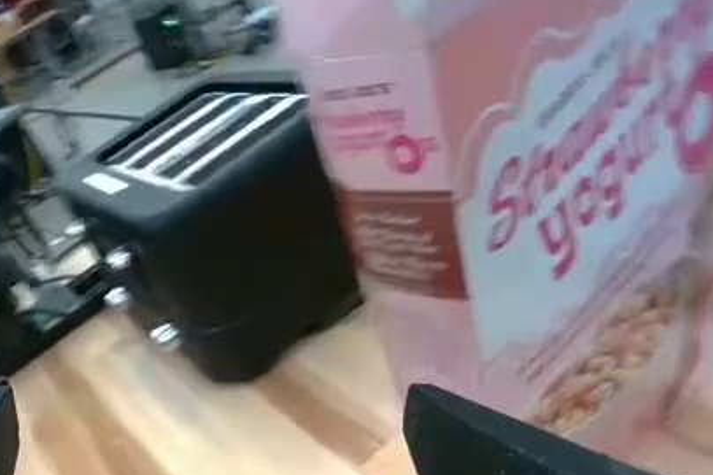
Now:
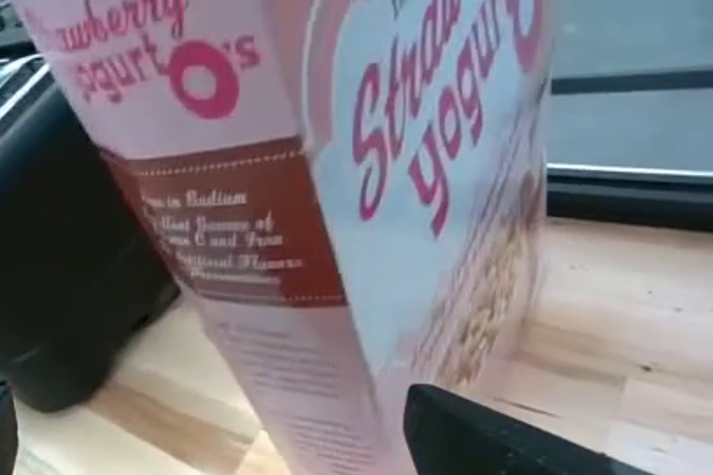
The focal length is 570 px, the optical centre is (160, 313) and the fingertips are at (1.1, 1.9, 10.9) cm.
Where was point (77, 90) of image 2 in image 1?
[333, 146]
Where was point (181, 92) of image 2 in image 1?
[390, 158]
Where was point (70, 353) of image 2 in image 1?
[247, 337]
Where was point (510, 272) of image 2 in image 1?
[647, 336]
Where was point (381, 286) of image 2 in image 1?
[499, 300]
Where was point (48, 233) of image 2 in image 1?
[257, 236]
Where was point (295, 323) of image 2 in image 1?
[433, 308]
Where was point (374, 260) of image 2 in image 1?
[497, 280]
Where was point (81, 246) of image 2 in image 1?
[281, 251]
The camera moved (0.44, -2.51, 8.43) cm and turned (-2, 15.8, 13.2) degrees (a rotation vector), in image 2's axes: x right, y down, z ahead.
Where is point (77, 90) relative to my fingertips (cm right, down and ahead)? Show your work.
Same point in image 1: (333, 146)
Lens distortion: small
Corrected for the turn = (333, 146) rotated by (2, -15.8, -13.2) degrees = (130, 114)
Shift in x = 130 − 77 = 53 px
Pixels from centre = 130 − 160 = -30 px
Depth = (focal length × move right − pixels from centre × move ahead) / shift = (570 × 0.44 − (-30) × 8.43) / 53 = (250.8 − (-252.9)) / 53 = 503.7 / 53 = 9.5 cm
Right of the camera = (x − centre x) × depth / focal length = (77 − 160) × 9.5 / 570 = -1.4 cm
Down from the camera = (y − centre y) × depth / focal length = (90 − 313) × 9.5 / 570 = -3.7 cm
From the fingertips = (right, down, depth) − fingertips = (-1.4, -3.7, 9.5) − (1.1, 1.9, 10.9) = (-2.5, -5.6, -1.4) cm
Between the fingers? no
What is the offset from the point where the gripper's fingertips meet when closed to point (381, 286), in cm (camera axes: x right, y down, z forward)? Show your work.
Same point in image 1: (499, 300)
Lens distortion: small
Corrected for the turn = (499, 300) rotated by (2, -15.8, -13.2) degrees = (302, 231)
Shift in x = 302 − 381 = -79 px
Pixels from centre = 302 − 160 = 142 px
Depth = (focal length × move right − pixels from centre × move ahead) / shift = (570 × 0.44 − 142 × 8.43) / (-79) = (250.8 − 1197.06) / (-79) = -946.26 / (-79) = 12.0 cm
Right of the camera = (x − centre x) × depth / focal length = (381 − 160) × 12.0 / 570 = 4.7 cm
Down from the camera = (y − centre y) × depth / focal length = (286 − 313) × 12.0 / 570 = -0.6 cm
From the fingertips = (right, down, depth) − fingertips = (4.7, -0.6, 12.0) − (1.1, 1.9, 10.9) = (3.6, -2.5, 1.1) cm
Between the fingers? no
